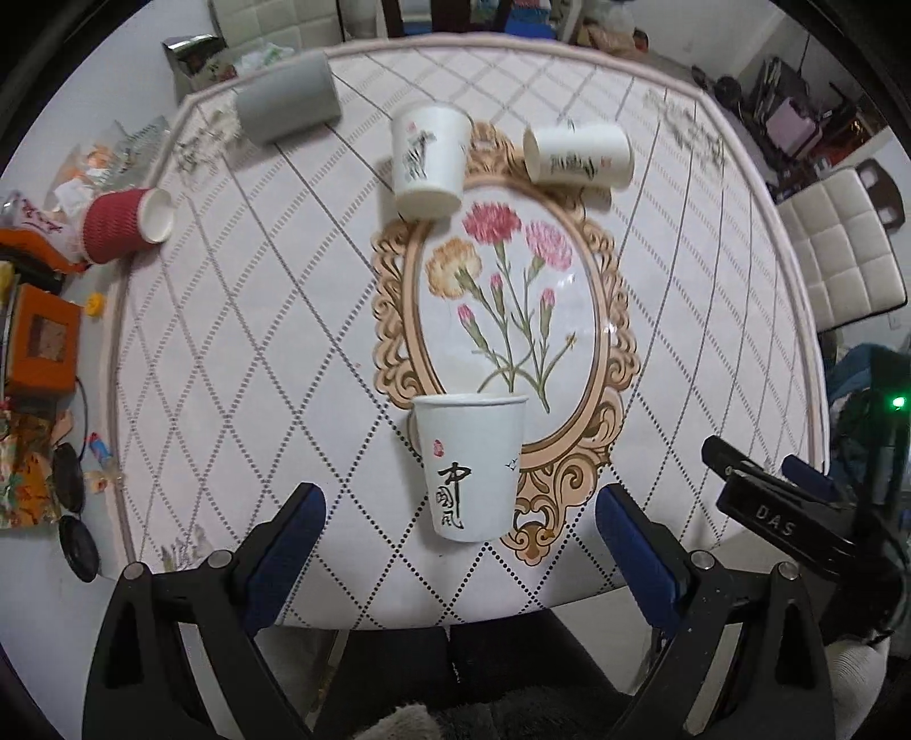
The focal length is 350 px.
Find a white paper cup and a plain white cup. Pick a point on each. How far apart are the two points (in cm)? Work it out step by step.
White paper cup: pixel (470, 435), depth ≈ 19.1 cm
Plain white cup: pixel (596, 155), depth ≈ 23.8 cm
Gap across the image ≈ 25.3 cm
Depth gap = 23.8 - 19.1 = 4.7 cm
Total distance = √(gap across the image² + depth gap²) = √(25.3² + 4.7²) = 25.7 cm
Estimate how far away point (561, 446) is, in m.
0.26
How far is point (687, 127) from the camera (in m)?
0.33
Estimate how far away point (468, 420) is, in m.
0.19
